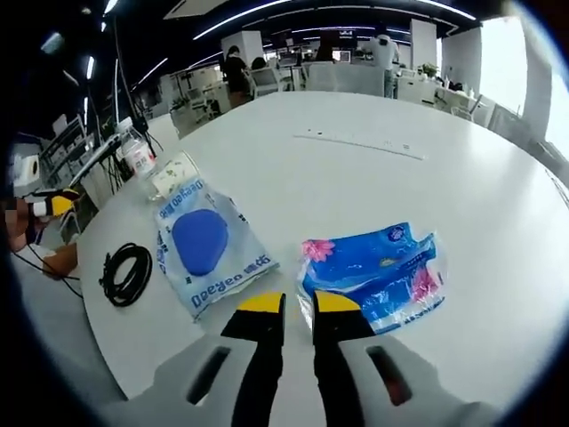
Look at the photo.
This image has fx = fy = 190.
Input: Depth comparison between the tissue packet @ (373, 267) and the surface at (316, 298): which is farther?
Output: The tissue packet @ (373, 267).
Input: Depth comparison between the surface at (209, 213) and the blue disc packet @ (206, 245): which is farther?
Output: The surface at (209, 213).
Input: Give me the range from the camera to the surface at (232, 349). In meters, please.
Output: 0.051m.
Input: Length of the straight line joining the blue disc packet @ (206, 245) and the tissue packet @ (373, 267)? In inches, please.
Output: 7.2in.
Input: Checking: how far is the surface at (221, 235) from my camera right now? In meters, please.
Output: 0.207m.
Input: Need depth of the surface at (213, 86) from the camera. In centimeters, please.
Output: 325.2cm.
